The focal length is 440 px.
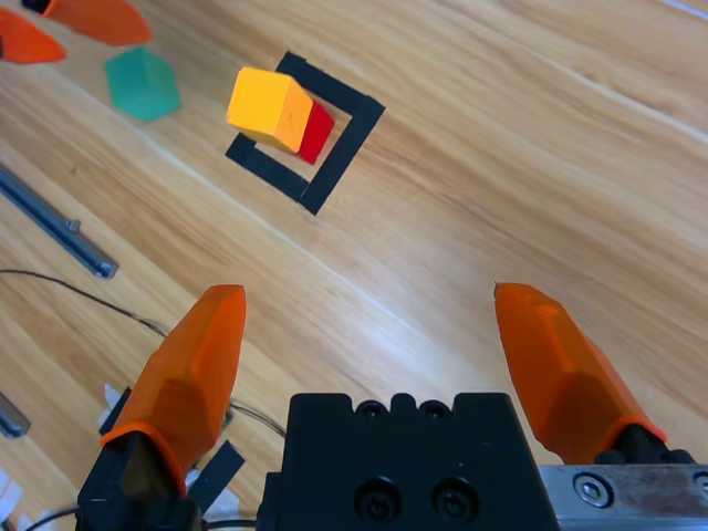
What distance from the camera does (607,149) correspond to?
29.8cm

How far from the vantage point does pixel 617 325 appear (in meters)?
0.295

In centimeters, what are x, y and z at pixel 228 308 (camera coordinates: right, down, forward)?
(-3.6, 1.0, 12.5)

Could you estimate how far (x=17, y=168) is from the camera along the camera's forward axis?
440mm

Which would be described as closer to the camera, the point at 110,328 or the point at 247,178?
the point at 247,178

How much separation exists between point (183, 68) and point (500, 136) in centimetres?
28.6

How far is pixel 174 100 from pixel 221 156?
0.224ft

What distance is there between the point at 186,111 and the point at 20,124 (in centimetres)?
19.8

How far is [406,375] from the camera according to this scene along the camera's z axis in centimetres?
33.2

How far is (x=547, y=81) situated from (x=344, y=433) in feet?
1.052

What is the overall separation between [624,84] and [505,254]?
141 millimetres

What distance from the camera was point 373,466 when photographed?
0.069 m

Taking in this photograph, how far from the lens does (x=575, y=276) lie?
302 millimetres

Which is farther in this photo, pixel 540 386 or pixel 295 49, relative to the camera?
pixel 295 49

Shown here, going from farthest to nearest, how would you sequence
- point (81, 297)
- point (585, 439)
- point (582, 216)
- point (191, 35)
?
point (81, 297) > point (191, 35) > point (582, 216) > point (585, 439)

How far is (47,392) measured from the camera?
42.3cm

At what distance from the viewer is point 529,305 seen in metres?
0.123

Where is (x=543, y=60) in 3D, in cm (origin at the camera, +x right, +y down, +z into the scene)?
(13.7, -15.5, 31.0)

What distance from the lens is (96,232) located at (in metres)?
0.412

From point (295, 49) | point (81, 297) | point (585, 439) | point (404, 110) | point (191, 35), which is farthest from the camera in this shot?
point (81, 297)

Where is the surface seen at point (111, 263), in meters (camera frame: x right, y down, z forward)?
(-0.225, -0.010, 0.400)

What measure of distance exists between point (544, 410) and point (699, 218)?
259 millimetres

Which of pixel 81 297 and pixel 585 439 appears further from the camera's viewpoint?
pixel 81 297
